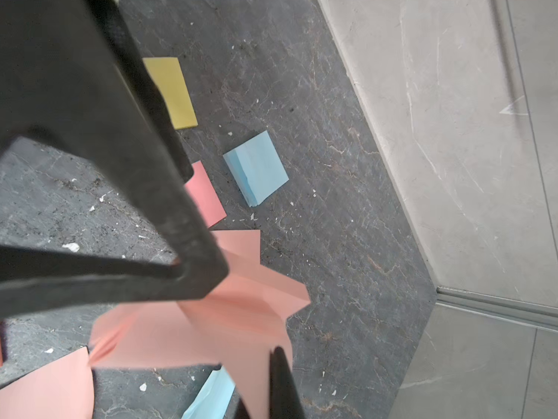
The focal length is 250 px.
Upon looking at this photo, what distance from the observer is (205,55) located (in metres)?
0.328

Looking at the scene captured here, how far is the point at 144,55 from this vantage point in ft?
0.940

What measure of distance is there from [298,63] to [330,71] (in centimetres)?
7.9

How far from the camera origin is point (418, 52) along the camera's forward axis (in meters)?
0.442

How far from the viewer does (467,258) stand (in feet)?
2.024

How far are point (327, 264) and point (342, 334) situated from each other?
0.422ft

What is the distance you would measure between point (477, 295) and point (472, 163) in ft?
1.190

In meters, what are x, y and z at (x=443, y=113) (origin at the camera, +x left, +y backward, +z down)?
(-0.303, -0.472, -0.164)

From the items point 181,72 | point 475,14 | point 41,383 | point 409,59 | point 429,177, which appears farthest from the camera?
point 429,177

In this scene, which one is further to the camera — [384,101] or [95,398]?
[384,101]

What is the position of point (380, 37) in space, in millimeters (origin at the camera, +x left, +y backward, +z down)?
(-182, -462, -288)

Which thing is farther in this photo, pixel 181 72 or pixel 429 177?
pixel 429 177

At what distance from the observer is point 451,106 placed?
0.458 meters

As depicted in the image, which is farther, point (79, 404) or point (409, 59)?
point (409, 59)

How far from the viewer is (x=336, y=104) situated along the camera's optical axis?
0.475 meters

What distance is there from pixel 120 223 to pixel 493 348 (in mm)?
795

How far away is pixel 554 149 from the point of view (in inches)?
16.06

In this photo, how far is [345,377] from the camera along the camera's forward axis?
1.514ft

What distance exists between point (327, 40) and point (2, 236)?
51.6 centimetres

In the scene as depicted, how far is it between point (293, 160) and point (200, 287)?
1.142 ft

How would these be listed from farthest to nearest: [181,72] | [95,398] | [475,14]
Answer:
[475,14]
[181,72]
[95,398]

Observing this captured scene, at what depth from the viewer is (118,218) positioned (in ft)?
0.862

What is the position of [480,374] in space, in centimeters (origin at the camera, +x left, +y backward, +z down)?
(-45.2, -56.9, 34.6)
